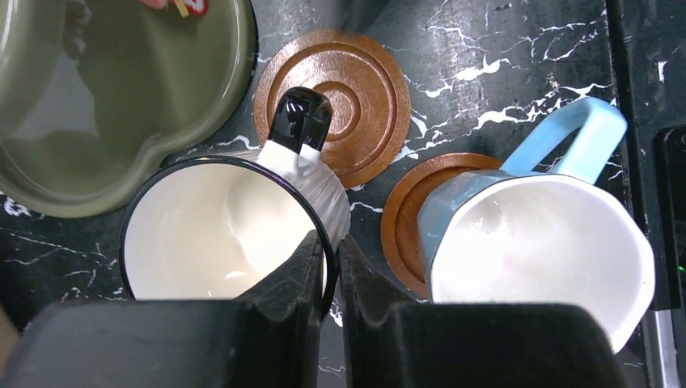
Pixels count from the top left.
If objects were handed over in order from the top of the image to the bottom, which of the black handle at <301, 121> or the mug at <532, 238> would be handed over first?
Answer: the black handle
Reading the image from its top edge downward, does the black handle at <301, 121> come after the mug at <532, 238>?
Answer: no
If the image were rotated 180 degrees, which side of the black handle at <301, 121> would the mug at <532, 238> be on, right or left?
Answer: left
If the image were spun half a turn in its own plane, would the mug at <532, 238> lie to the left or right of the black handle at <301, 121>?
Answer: left
